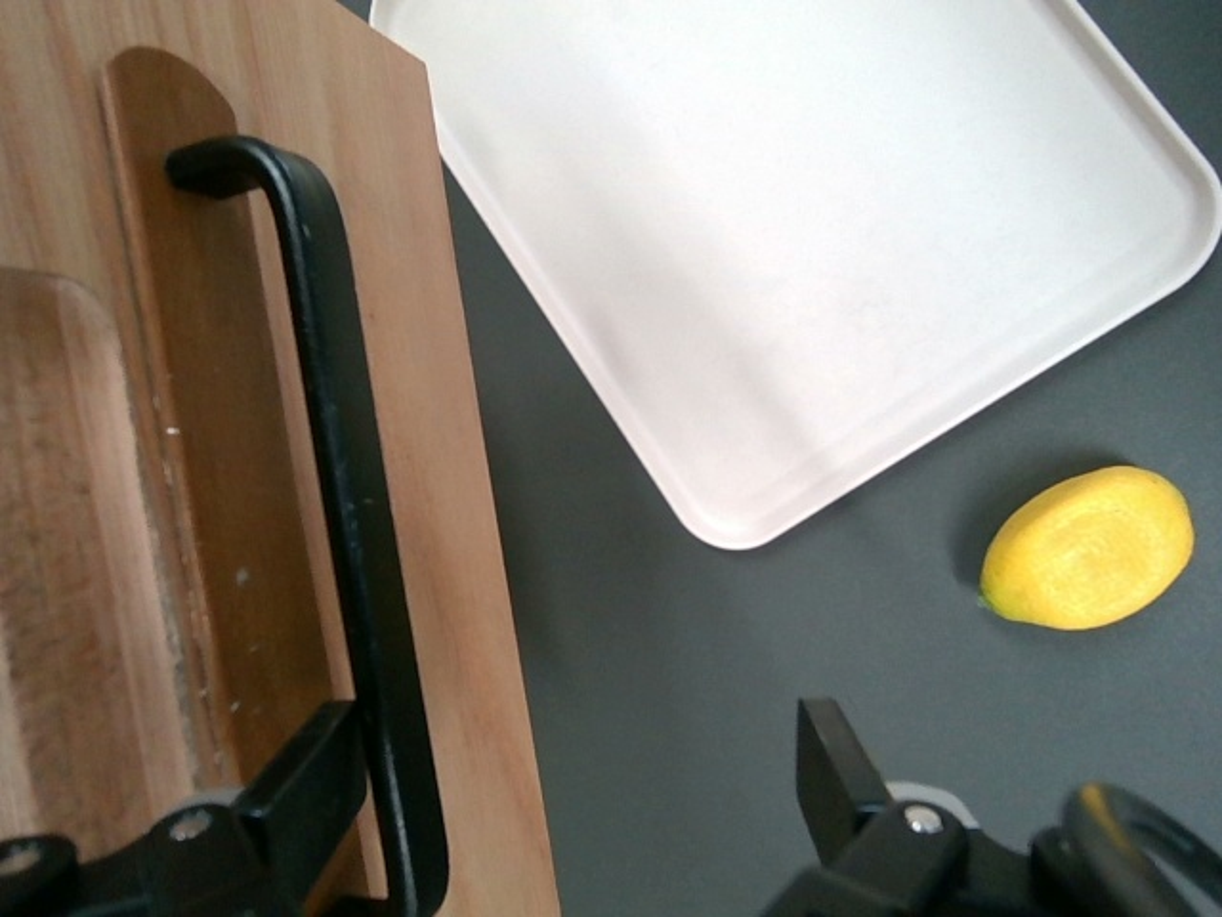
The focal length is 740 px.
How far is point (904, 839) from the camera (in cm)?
9.0
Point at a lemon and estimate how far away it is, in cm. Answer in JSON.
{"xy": [1085, 551], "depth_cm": 29.0}
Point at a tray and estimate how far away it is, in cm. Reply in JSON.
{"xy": [802, 249], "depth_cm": 35.2}
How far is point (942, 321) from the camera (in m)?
0.334
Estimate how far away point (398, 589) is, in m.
0.147
